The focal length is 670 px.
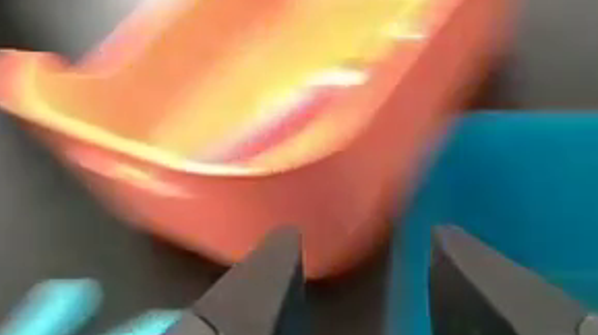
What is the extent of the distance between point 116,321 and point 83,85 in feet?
0.317

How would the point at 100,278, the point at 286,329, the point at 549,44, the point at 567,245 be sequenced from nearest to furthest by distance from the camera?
1. the point at 286,329
2. the point at 567,245
3. the point at 100,278
4. the point at 549,44

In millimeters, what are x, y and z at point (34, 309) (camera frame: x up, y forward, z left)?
(-58, 277, 110)

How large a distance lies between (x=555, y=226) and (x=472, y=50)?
0.305 ft

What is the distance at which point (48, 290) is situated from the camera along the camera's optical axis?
28.2 cm

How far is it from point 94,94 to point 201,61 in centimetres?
6.5

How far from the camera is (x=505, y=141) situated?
189 mm

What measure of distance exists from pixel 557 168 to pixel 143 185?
13.2 cm

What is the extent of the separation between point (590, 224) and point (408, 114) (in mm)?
66

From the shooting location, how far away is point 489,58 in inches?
12.06

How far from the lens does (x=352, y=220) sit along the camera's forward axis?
218 millimetres

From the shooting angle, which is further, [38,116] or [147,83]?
[147,83]

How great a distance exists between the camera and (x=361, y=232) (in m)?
0.229

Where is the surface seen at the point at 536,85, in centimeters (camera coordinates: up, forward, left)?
(3.6, 29.6, -10.5)

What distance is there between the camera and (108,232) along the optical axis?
29.8 cm

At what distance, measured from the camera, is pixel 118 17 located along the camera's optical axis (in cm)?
43.3

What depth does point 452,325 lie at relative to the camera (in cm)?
9.3

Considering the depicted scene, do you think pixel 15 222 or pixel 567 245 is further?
pixel 15 222

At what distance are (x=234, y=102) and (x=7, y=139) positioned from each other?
0.135m

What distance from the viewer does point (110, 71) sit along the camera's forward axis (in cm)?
28.6

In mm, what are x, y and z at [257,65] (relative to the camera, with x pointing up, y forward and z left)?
(53, 348, 22)

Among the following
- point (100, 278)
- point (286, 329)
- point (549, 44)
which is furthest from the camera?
point (549, 44)
